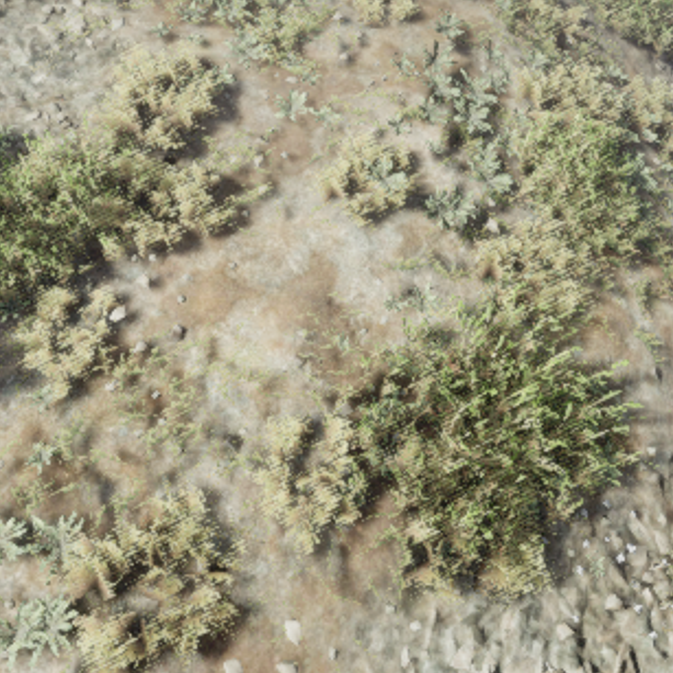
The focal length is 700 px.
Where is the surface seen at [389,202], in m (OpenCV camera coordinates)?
(0.44, -1.13, 5.70)

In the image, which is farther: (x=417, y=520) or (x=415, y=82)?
(x=415, y=82)

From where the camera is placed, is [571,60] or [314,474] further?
[571,60]

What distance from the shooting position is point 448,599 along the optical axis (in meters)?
4.84

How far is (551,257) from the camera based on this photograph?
5580mm

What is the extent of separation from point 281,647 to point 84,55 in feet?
17.2

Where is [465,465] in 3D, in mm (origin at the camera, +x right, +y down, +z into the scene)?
(846, 798, 4816)

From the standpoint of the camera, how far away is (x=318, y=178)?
5600mm

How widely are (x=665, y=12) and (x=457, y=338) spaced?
562 centimetres

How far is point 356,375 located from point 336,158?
202cm

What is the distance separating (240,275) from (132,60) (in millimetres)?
2292

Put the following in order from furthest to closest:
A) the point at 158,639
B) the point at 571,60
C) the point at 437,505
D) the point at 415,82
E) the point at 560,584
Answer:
the point at 571,60 → the point at 415,82 → the point at 560,584 → the point at 437,505 → the point at 158,639

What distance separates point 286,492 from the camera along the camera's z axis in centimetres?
477

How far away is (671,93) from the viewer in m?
7.26

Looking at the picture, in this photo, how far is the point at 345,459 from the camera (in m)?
4.97

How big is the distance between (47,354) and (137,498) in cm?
124

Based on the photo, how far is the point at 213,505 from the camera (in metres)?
4.82

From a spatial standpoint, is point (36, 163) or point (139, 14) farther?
point (139, 14)

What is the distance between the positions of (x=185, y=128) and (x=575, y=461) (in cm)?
407

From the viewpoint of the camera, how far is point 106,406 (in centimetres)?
512

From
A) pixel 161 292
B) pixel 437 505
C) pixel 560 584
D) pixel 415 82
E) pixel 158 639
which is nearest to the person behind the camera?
pixel 158 639

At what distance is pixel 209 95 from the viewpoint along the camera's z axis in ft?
19.9

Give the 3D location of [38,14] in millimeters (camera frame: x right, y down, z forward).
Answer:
(-2949, -3182, 6471)
